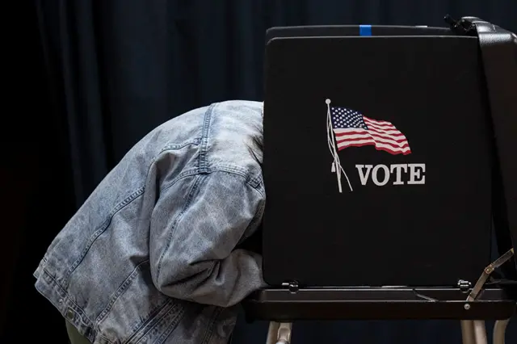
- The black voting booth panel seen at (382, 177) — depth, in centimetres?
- About 232.3 cm
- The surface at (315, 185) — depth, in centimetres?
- About 231.8 cm
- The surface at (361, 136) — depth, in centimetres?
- About 231.3 cm
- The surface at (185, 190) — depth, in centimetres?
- About 229.8 cm
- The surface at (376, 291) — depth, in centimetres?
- About 230.9 cm
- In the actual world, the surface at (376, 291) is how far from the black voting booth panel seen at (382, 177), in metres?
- About 0.247 m
